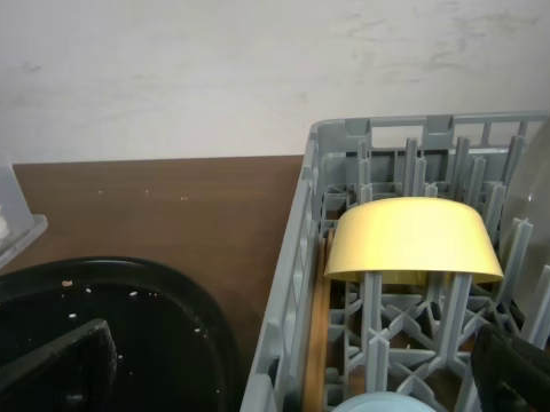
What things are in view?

Dish rack, yellow bowl, black round plate or tray, part of a clear container, light blue round item, long wooden piece, brown table, wall, gripper fingers

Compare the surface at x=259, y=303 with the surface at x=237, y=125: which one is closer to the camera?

The surface at x=259, y=303.

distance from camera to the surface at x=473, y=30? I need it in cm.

50 centimeters.

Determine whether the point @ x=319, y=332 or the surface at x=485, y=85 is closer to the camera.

The point @ x=319, y=332.

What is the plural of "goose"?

Geese

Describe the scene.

A grey plastic dish rack stands on a brown surface against a pale, scuffed wall, with an upside-down yellow bowl resting on its prongs. To the left is a round black tray or plate with small crumbs on it, and part of a clear container shows at the left edge. Dark gripper fingers reach in from both sides.

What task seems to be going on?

Apparently loading or unloading a dish rack

